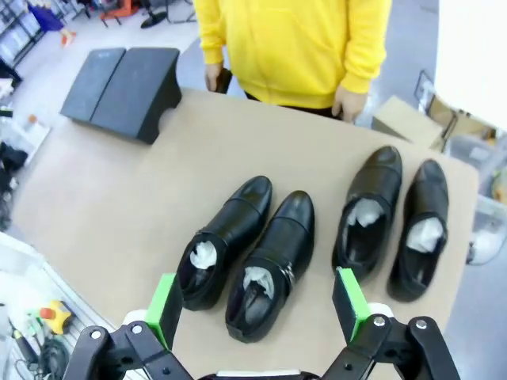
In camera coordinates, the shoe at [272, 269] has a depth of 0.401 meters.
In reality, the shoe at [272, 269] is 0.081 meters wide.
